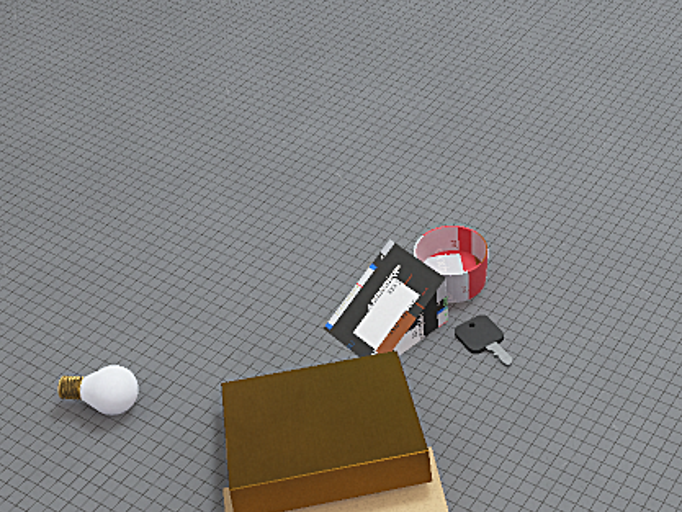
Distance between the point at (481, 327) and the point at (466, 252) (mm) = 67
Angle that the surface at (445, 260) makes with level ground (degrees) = 1
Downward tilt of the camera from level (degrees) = 42
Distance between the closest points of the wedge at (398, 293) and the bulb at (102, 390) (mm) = 118
